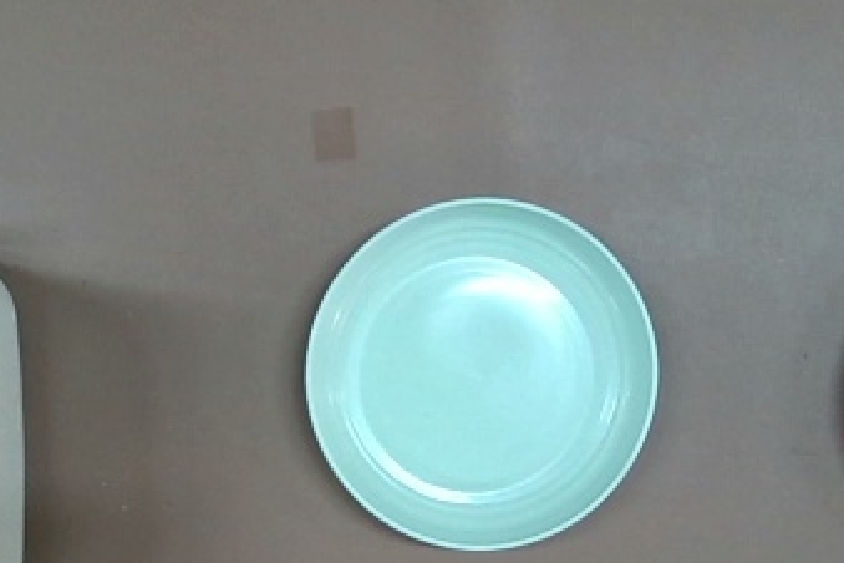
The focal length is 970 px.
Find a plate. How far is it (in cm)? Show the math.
Pixel: (484, 354)
Opposite edges: (307, 374), (656, 374)
Apparent size = 656 - 307 = 349 px
Real size ≈ 19.9 cm
Distance from the camera = focal length · real size / apparent size = 970 · 19.9 / 349 = 55.3 cm
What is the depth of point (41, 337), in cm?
56.8
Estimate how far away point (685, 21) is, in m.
0.558
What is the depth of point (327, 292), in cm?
54.5
